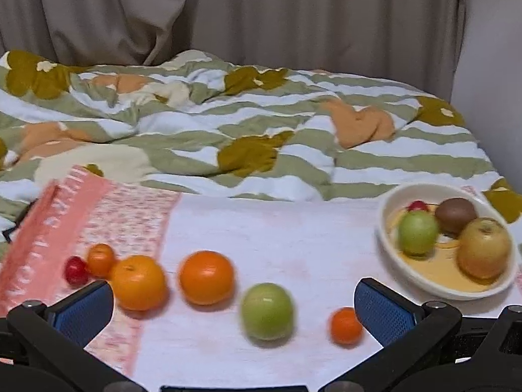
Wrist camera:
> If every pixel's y is replaced by the image height minus y, which side of the apple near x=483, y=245 does the red cherry tomato near x=75, y=270 land on, right or left?
left
> Someone faces the lens and wants the red cherry tomato near x=75, y=270. Starting from the apple, which way should they reach, their left or right?
right
